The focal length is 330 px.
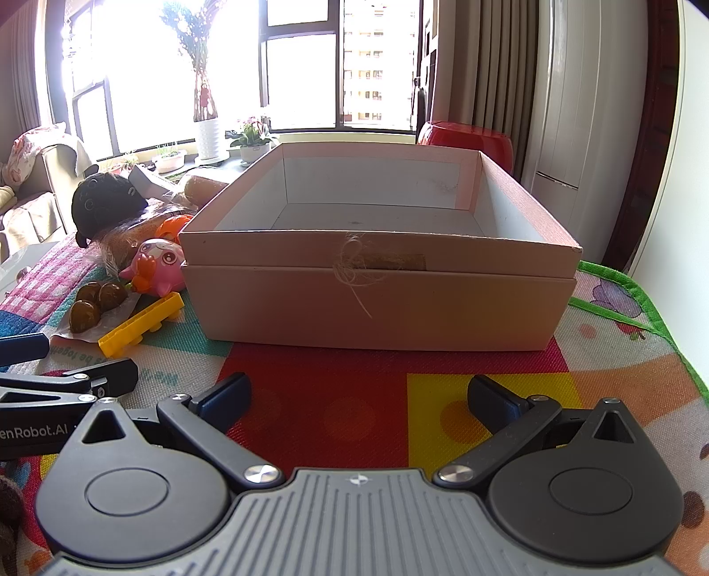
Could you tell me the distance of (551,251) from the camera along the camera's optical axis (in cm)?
12.9

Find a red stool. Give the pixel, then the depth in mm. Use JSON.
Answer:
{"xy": [465, 140], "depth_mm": 698}

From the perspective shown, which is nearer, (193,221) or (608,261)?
(193,221)

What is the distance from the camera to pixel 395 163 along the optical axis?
29.5cm

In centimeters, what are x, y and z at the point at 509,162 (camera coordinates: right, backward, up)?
(37.9, -72.1, 34.6)

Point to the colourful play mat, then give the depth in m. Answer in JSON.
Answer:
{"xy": [443, 399], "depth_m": 0.148}

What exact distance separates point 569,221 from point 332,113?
97.51 inches

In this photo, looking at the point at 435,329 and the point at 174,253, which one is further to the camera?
the point at 174,253

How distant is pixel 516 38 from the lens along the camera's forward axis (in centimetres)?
69.9

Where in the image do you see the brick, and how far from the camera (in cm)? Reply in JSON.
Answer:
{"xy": [142, 326], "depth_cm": 16.5}

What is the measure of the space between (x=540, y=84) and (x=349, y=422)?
1051 millimetres

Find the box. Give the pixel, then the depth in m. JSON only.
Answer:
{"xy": [381, 301], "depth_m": 0.150}

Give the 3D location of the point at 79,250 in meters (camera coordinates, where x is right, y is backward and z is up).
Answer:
(-0.309, -0.264, 0.055)

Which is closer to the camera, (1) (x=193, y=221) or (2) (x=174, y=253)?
(1) (x=193, y=221)

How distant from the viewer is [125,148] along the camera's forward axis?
2803mm

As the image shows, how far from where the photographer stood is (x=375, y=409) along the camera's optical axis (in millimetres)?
144

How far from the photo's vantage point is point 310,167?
0.296 meters

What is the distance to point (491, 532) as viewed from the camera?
1.57 inches

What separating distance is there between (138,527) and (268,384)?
0.390ft

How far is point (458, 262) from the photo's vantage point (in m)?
0.137
